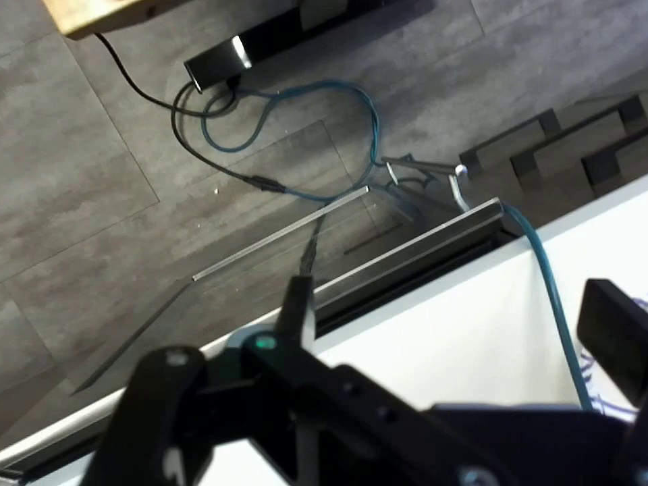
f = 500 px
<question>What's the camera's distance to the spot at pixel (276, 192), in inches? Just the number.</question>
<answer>50.9</answer>
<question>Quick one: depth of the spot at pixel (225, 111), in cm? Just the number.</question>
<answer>124.9</answer>
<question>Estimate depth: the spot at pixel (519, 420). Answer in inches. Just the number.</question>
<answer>3.6</answer>
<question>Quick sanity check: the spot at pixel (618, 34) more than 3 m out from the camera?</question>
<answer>no</answer>
